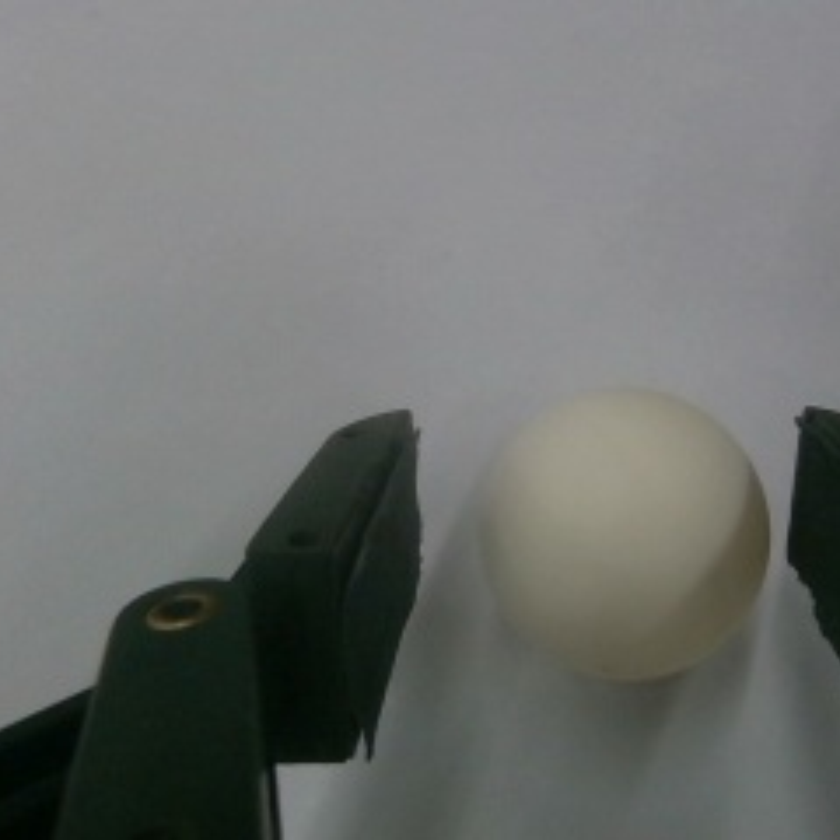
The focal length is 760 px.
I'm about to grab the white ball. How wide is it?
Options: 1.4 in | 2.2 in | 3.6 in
1.4 in

